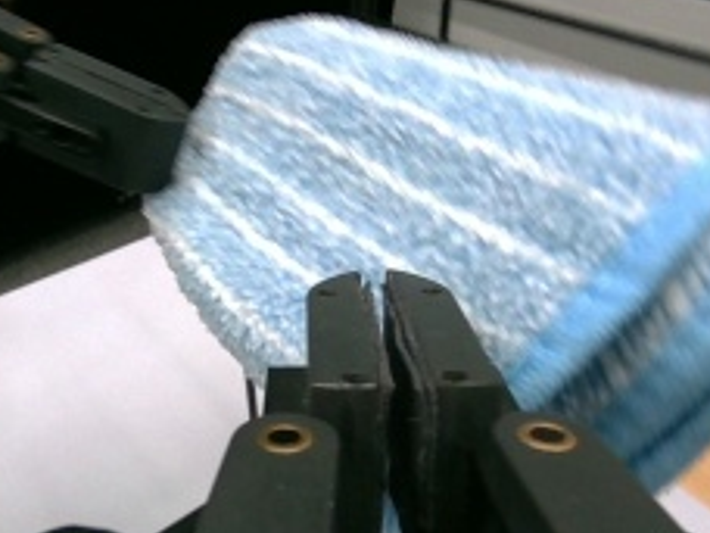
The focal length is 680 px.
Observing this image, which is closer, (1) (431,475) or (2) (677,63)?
(1) (431,475)

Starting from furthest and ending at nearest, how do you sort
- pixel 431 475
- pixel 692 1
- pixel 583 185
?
pixel 692 1, pixel 583 185, pixel 431 475

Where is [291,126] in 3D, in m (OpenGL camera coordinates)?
(-0.016, 0.035, -0.171)

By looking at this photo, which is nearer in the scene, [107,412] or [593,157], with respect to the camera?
[593,157]

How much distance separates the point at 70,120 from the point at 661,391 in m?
0.142

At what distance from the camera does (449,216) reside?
14.2 centimetres

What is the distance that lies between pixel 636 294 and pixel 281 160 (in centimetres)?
9.1

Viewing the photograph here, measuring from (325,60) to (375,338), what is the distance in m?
0.103

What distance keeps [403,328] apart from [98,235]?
5.641ft

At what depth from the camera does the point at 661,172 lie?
0.393ft

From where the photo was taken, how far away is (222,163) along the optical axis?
178 millimetres

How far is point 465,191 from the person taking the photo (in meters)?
0.141

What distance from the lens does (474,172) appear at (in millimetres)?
141

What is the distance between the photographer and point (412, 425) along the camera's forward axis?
0.267 feet

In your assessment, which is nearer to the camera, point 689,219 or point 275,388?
point 275,388

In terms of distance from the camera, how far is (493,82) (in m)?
0.148

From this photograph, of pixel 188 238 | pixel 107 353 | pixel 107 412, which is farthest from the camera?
pixel 107 353

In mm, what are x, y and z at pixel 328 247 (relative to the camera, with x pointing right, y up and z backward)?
(-6, 4, -153)

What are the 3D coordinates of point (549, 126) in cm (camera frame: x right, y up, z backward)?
(3.8, 2.8, -13.6)

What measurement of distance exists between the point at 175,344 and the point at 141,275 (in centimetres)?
9.0

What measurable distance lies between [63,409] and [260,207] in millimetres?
330

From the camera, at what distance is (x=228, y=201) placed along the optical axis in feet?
0.561

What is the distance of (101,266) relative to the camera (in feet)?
1.805
